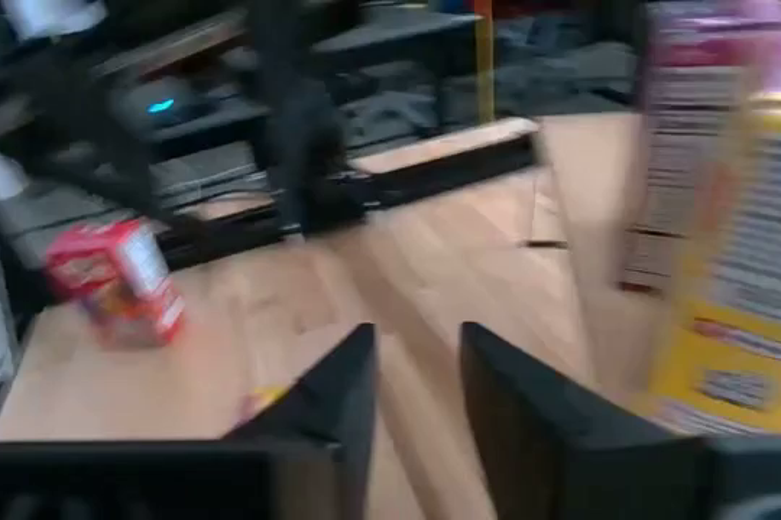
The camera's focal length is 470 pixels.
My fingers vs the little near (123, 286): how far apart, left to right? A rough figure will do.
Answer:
Left by 25 centimeters
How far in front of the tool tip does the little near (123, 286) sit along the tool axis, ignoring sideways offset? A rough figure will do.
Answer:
About 30 centimeters
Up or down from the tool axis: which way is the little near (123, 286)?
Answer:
Down
